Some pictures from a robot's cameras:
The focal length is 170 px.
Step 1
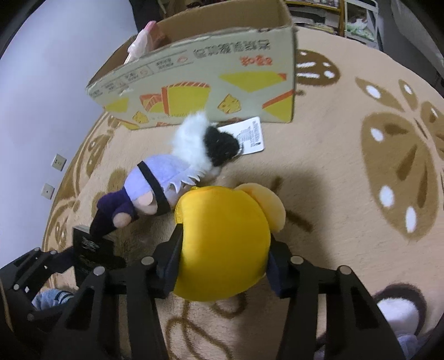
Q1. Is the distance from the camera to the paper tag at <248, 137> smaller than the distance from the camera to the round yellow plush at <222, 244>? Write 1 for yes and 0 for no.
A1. 0

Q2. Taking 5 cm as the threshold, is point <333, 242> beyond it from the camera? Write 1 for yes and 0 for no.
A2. 1

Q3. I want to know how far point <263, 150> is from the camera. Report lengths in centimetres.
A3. approximately 16.5 cm

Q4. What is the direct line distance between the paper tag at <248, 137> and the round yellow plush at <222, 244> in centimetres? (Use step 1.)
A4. approximately 11.7 cm

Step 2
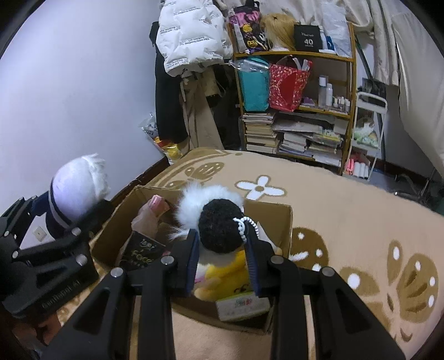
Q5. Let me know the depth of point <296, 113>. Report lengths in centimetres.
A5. approximately 89.4 cm

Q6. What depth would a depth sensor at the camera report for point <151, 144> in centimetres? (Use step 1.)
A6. approximately 21.3 cm

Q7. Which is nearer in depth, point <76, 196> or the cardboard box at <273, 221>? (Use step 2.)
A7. point <76, 196>

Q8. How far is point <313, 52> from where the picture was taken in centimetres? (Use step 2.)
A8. approximately 58.3 cm

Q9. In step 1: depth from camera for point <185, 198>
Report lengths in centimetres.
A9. approximately 10.8 cm

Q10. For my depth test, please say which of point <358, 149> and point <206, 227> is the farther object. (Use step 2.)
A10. point <358, 149>

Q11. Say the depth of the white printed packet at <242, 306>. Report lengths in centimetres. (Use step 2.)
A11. approximately 14.0 cm

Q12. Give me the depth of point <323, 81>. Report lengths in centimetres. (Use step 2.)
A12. approximately 70.3 cm

